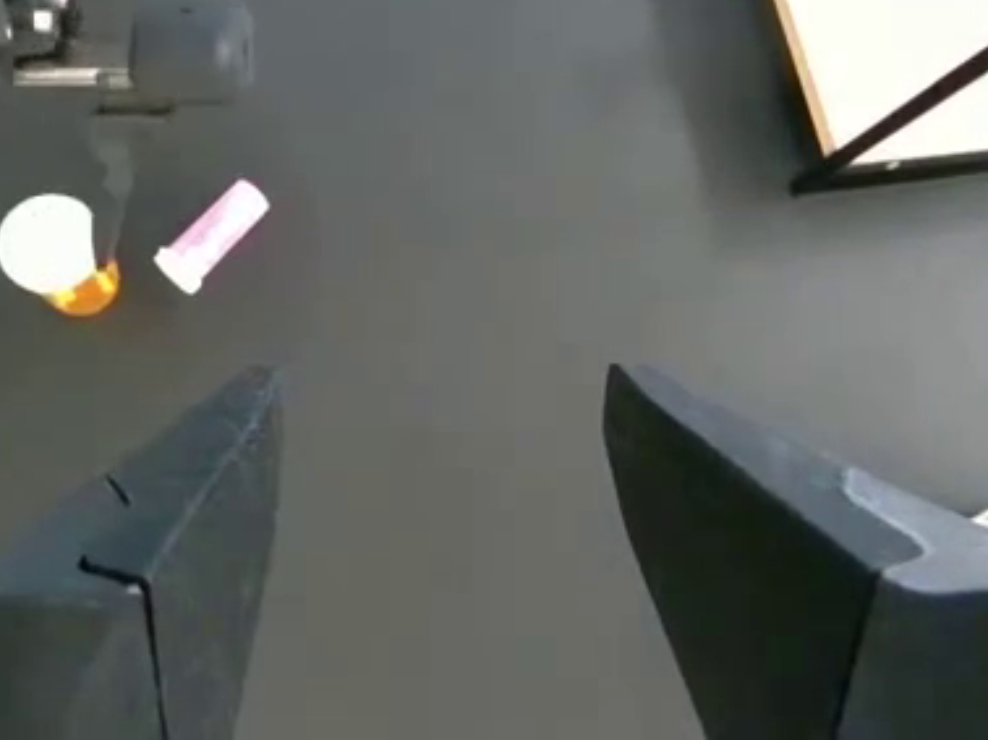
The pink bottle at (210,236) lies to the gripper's left.
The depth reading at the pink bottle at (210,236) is seventeen inches.
